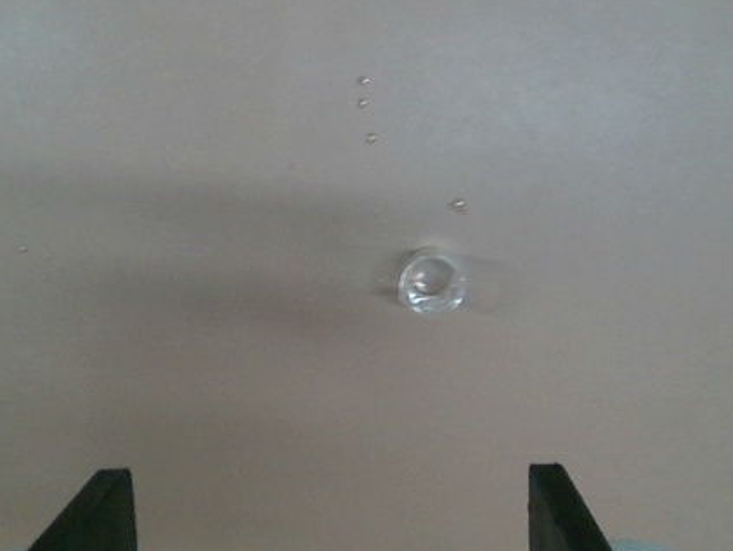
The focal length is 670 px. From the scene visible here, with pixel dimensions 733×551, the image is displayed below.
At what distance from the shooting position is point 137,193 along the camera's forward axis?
1.966 ft

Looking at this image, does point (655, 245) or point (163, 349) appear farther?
point (163, 349)

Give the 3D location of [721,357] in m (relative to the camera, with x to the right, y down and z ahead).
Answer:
(0.313, 0.072, 0.588)

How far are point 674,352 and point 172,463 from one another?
18.62 inches

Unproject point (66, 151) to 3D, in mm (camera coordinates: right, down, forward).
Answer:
(-268, -111, 597)

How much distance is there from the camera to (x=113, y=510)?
0.476ft

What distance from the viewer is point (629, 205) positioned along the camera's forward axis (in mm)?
567

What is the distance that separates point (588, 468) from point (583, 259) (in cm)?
19.5

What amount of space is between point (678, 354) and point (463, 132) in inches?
10.74

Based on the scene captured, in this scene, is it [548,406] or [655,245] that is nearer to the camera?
[655,245]

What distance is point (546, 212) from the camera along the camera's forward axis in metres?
0.57

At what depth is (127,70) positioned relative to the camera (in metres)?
0.58

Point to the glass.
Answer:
(428, 281)

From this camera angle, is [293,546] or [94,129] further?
[293,546]

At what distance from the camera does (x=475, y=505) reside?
63.5 cm

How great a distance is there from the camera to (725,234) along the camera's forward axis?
56.6 centimetres

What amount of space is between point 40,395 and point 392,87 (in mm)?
438

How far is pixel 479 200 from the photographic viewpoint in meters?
0.58
